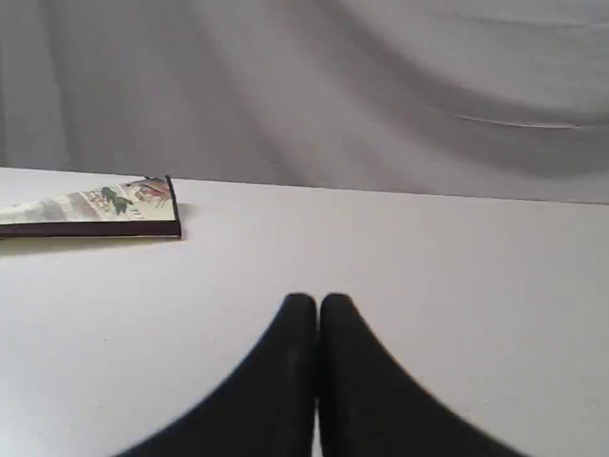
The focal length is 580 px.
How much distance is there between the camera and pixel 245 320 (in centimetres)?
46.7

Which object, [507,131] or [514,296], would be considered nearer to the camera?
[514,296]

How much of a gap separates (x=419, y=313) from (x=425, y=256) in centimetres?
9.6

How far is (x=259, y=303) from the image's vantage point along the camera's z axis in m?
0.49

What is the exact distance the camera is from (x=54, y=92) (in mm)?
1498

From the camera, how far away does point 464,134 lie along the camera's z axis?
1439 millimetres

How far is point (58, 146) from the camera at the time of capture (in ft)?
5.11

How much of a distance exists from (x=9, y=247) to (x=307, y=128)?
3.293 ft

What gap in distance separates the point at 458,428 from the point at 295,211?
0.57 meters

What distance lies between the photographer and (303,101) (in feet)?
4.76

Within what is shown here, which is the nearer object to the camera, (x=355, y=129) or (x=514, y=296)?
(x=514, y=296)

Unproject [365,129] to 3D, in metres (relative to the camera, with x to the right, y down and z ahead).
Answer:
(0.156, -0.256, 1.465)

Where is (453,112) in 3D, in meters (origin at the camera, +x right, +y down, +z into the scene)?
(0.375, -0.292, 1.419)

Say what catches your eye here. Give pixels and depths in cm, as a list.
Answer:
- fan (70, 219): 57.7 cm

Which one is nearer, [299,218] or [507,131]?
[299,218]

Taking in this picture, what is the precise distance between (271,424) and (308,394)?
0.02 metres

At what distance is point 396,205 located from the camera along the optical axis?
0.66 m

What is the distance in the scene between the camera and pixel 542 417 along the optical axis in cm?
38.8
